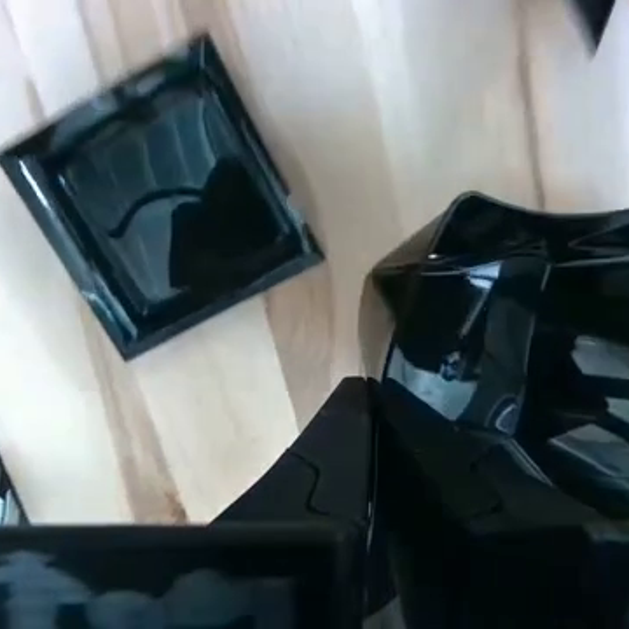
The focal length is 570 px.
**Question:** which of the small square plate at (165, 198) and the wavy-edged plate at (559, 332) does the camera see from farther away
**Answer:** The small square plate.

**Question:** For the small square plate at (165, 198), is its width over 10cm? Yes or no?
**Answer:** No.

